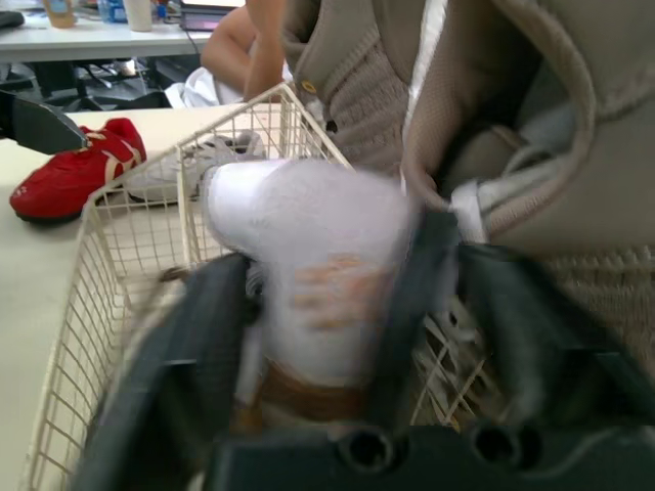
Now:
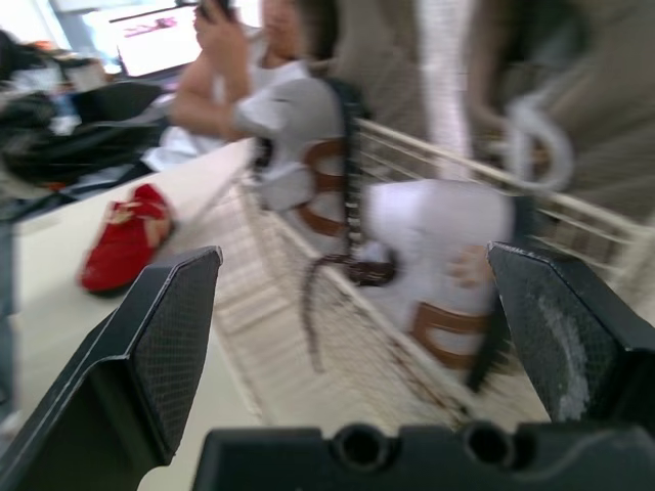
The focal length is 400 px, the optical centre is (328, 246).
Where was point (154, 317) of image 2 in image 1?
on the gripper
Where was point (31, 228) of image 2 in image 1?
hidden
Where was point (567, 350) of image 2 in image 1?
on the gripper
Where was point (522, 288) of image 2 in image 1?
on the gripper
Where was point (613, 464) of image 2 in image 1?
on the gripper
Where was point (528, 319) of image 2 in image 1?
on the gripper
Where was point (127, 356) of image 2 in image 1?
on the gripper
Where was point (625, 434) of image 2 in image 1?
on the gripper
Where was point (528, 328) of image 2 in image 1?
on the gripper
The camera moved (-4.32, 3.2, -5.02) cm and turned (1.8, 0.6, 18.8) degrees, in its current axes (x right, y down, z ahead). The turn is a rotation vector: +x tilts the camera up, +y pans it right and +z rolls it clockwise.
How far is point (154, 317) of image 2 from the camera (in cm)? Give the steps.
In image 1: it moves with the camera, so can't triangulate
Depth ≈ 6.6 cm
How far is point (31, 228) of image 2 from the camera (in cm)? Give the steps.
In image 1: hidden, so can't triangulate
Depth ≈ 61.3 cm
